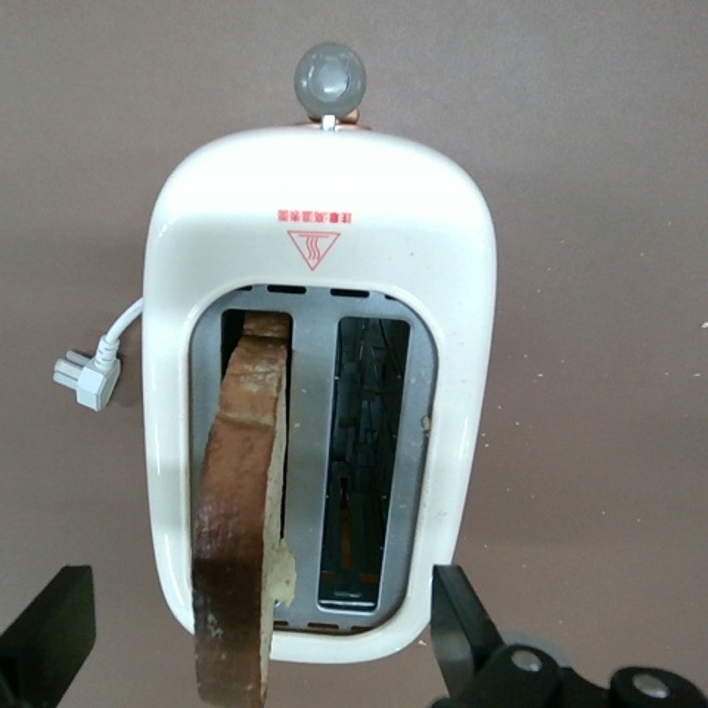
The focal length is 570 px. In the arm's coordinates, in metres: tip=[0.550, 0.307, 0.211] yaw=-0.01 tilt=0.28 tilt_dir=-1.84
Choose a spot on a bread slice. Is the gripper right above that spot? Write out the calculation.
Bread slice: pixel (239, 516)
Where the gripper would land: (265, 576)
Gap right in the image ≈ -0.004 m
Gap up in the image ≈ 0.027 m
Image right, in the arm's axes = (cos(yaw), sin(yaw)) = (cos(-0.01), sin(-0.01)) = (1.000, -0.010)
Image up, in the arm's axes = (-sin(yaw), cos(yaw)) = (0.010, 1.000)
Move = gap right × image right + gap up × image up = -0.004 × (1.000, -0.010) + 0.027 × (0.010, 1.000) = (-0.004, 0.027) m
Target = tip + move = (0.550, 0.307) + (-0.004, 0.027) = (0.546, 0.334) m
Distance to move = √((-0.004)² + 0.027²) = 0.027 m
Lined up (within 0.02 m)? 0.027 ≥ 0.02, so no
